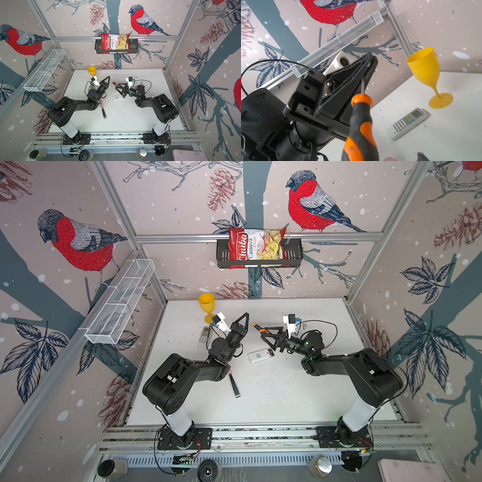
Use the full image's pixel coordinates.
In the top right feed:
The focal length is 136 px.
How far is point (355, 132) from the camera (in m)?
0.10
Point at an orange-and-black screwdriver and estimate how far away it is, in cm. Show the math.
Pixel: (359, 142)
Endpoints: (343, 149), (377, 149)
Size in the image = 377 − 343 = 34 px
True size ≈ 2.3 cm
Distance = focal length × true size ÷ size in the image = 136 × 2.3 ÷ 34 = 9.2 cm
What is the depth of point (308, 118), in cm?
15.9
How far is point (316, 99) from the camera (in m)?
0.17
